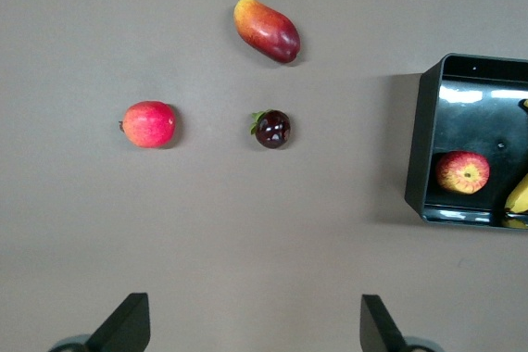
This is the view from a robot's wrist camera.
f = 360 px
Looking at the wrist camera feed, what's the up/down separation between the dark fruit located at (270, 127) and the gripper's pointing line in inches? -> up 4.1
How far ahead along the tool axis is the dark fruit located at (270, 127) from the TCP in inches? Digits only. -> 16.0
